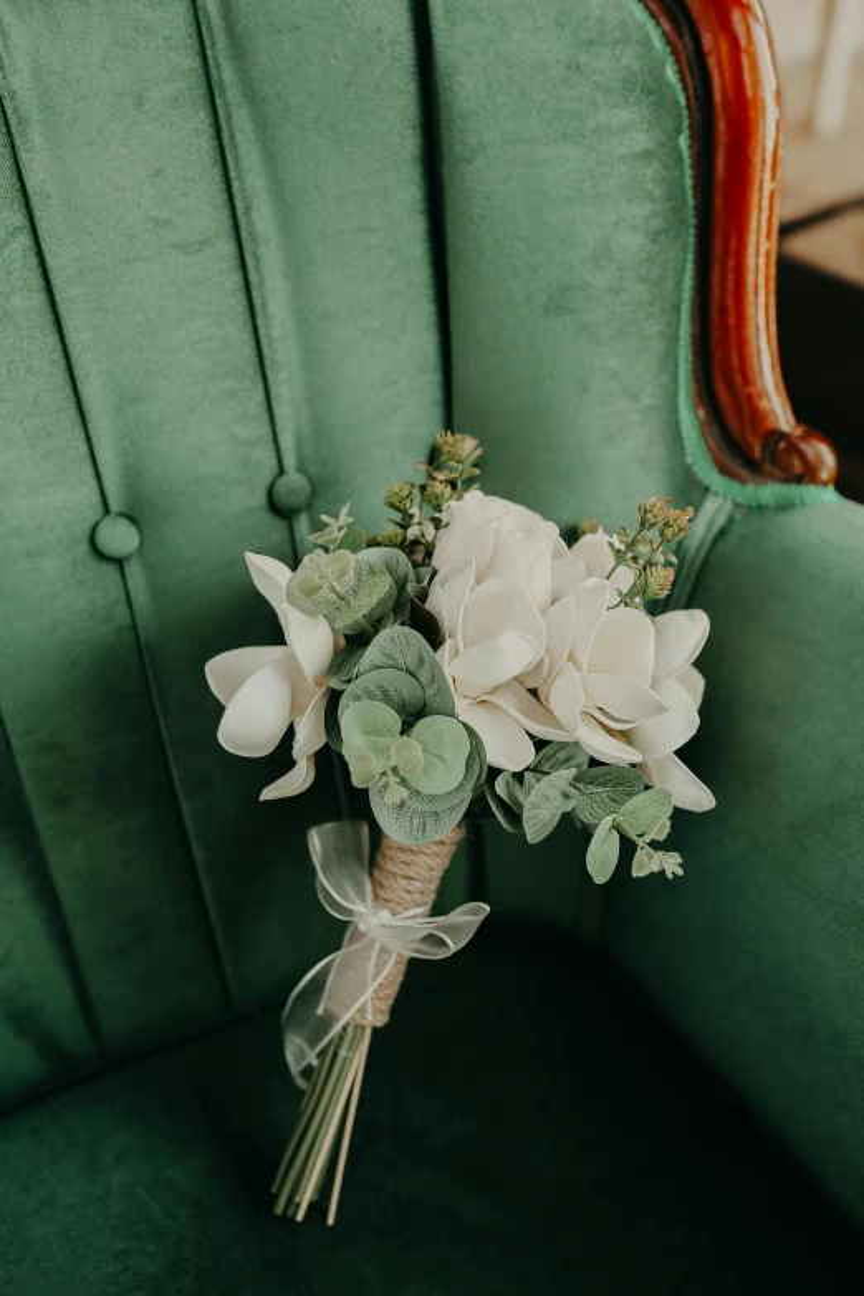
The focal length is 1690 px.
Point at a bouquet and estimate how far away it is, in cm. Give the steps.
Pixel: (459, 730)
Edge pixels: (280, 1207), (552, 525)
Span in pixels = √((552 − 280)² + (1207 − 525)²) = 734 px
Actual span ≈ 31.4 cm
Depth = focal length × actual span / span in pixels = 1690 × 31.4 / 734 = 72.3 cm
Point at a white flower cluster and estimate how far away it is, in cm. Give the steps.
Pixel: (563, 649)
Edge pixels: (441, 533), (712, 798)
Span in pixels = √((712 − 441)² + (798 − 533)²) = 379 px
Actual span ≈ 16.1 cm
Depth = focal length × actual span / span in pixels = 1690 × 16.1 / 379 = 71.8 cm
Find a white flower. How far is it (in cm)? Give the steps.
Pixel: (275, 686)
Edge pixels: (275, 560), (275, 798)
Span in pixels = 798 − 560 = 238 px
Actual span ≈ 10.2 cm
Depth = focal length × actual span / span in pixels = 1690 × 10.2 / 238 = 72.4 cm
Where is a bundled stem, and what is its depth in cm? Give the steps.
Pixel: (355, 1040)
Edge pixels: (292, 1215), (457, 828)
Span in pixels = √((457 − 292)² + (1215 − 828)²) = 421 px
Actual span ≈ 20.4 cm
Depth = focal length × actual span / span in pixels = 1690 × 20.4 / 421 = 81.9 cm
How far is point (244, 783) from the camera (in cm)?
86.7
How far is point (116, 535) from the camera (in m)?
0.779
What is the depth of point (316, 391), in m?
0.808
